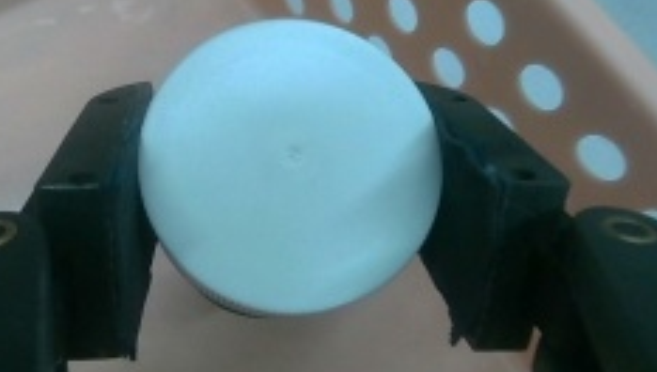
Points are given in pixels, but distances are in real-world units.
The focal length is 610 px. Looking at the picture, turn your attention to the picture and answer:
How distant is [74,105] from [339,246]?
11.4cm

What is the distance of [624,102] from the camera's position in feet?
0.321

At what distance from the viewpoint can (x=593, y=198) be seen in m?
0.113

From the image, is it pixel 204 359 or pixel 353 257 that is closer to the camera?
pixel 353 257

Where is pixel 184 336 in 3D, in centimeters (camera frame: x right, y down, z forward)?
(-3.5, 3.7, 14.7)

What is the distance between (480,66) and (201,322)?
0.087 metres

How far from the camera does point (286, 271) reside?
0.240ft

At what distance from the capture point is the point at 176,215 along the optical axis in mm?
74

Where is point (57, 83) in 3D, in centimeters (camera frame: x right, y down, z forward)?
(-7.5, -2.8, 16.0)

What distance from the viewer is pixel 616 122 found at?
0.331ft

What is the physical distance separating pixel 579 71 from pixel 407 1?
0.124 feet

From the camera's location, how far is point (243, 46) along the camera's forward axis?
0.253 ft

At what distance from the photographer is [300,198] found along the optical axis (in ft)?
0.239

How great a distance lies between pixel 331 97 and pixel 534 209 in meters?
0.027

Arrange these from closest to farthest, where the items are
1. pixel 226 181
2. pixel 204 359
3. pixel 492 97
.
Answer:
pixel 226 181
pixel 492 97
pixel 204 359

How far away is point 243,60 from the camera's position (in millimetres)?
76

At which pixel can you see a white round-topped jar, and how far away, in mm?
[289,164], 73 mm

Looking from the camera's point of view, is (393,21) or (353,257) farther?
(393,21)

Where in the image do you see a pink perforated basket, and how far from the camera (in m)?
[525, 18], 0.104 m
